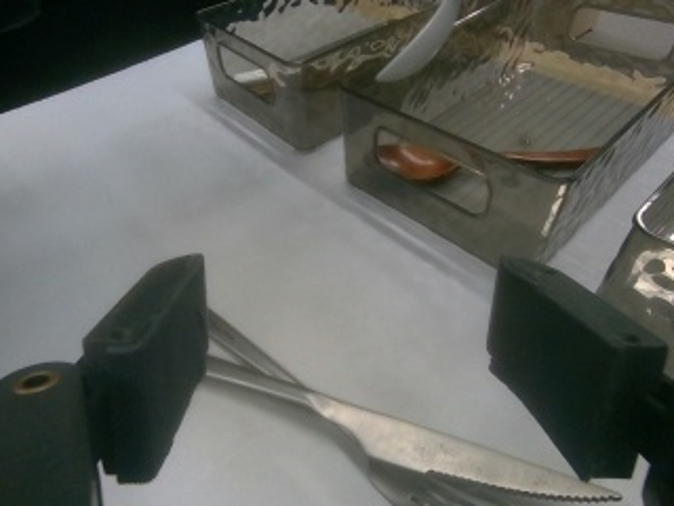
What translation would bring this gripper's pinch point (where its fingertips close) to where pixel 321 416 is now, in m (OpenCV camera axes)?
(-0.009, 0.067, 0.100)

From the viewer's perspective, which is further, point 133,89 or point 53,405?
point 133,89

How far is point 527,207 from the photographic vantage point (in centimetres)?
24.0

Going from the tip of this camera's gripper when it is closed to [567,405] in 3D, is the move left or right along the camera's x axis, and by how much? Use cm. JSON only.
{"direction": "right", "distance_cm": 3.8}

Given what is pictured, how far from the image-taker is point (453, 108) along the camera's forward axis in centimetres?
40.4

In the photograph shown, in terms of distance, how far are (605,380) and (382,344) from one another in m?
0.181

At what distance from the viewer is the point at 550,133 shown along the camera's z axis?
14.70 inches

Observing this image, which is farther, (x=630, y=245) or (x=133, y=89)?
(x=133, y=89)

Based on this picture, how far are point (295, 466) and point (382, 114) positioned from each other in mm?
199

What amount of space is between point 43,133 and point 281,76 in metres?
0.252

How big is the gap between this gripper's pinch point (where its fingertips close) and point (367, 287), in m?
0.167

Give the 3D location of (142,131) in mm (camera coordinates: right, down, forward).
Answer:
(-180, -112, 410)

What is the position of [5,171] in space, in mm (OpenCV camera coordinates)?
(-290, -71, 378)

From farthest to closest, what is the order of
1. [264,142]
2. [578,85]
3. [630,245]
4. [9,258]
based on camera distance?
[578,85], [264,142], [9,258], [630,245]

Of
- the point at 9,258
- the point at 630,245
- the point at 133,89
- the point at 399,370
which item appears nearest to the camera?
the point at 630,245

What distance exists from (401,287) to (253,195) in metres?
0.136

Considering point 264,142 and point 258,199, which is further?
point 264,142

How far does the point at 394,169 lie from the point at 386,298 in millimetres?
86

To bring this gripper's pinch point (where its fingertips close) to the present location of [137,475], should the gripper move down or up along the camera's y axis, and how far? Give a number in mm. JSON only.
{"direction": "down", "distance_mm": 26}

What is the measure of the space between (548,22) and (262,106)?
269 mm

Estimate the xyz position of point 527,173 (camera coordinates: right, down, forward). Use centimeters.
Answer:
(9.2, -3.8, 22.7)

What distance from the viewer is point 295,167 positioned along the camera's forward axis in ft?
1.188

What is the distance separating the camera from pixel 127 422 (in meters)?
0.066

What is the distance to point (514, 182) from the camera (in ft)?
0.773

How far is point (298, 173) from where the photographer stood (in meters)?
0.356

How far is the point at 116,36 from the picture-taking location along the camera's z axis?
94.2 cm

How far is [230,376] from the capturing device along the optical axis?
232 millimetres
